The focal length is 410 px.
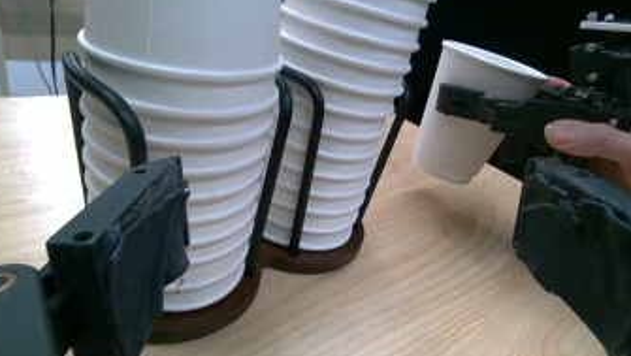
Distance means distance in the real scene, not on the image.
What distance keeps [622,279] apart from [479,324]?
0.723 ft

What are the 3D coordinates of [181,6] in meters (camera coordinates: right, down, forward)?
(-0.047, -0.060, 0.141)

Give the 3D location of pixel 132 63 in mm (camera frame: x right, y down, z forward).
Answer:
(-66, -41, 145)

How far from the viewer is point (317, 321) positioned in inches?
9.59

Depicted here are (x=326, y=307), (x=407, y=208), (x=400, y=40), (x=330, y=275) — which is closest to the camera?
(x=400, y=40)

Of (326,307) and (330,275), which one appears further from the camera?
(330,275)

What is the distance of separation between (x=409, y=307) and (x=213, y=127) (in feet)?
0.60

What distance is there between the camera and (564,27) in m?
0.94

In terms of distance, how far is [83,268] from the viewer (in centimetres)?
6.5

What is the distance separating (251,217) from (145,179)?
0.429ft

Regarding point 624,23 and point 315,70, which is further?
point 624,23

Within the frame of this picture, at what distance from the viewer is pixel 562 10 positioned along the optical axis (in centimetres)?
93.4

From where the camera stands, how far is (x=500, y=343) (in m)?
0.26

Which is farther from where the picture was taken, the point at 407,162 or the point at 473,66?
the point at 407,162

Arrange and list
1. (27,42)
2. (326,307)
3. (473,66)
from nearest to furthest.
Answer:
(326,307), (473,66), (27,42)

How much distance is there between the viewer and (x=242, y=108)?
168 mm

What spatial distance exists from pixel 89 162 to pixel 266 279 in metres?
0.13

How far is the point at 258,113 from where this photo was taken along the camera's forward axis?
0.586ft

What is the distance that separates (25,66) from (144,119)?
165.6 cm

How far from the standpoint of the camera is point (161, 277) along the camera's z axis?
0.09 m

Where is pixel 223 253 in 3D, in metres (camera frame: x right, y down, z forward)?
(-0.047, 0.038, 0.206)

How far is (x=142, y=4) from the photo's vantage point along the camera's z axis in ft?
0.46

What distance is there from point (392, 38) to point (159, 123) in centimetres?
13.1
